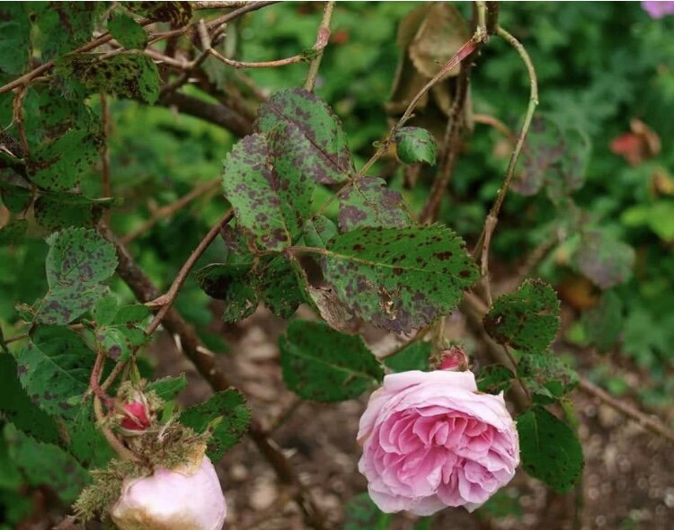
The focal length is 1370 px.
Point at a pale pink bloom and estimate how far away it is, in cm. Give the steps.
Position in the image: (435, 442)
Endpoints: (363, 444), (518, 440)
Size in the image = √((518 - 363)² + (444 - 440)²) = 155 px
Actual size ≈ 6.1 cm
Distance = focal length · actual size / size in the image = 1370 · 6.1 / 155 = 53.9 cm
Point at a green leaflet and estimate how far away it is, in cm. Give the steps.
Position in the image: (400, 273)
Endpoints: (324, 271), (477, 277)
Size in the image = √((477 - 324)² + (277 - 271)²) = 153 px
Actual size ≈ 5.7 cm
Distance = focal length · actual size / size in the image = 1370 · 5.7 / 153 = 51.0 cm
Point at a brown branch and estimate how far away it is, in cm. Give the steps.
Position in the image: (185, 273)
Endpoints: (146, 332), (230, 209)
Size in the image = √((230 - 146)² + (332 - 209)²) = 149 px
Actual size ≈ 5.7 cm
Distance = focal length · actual size / size in the image = 1370 · 5.7 / 149 = 52.4 cm
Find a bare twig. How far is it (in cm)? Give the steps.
Position in the image: (514, 156)
Endpoints: (483, 275), (523, 47)
Size in the image = √((523 - 483)² + (275 - 47)²) = 231 px
Actual size ≈ 10.1 cm
Distance = focal length · actual size / size in the image = 1370 · 10.1 / 231 = 59.9 cm
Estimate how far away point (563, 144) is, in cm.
82.5
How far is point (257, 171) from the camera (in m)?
0.50
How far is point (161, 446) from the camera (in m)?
0.47
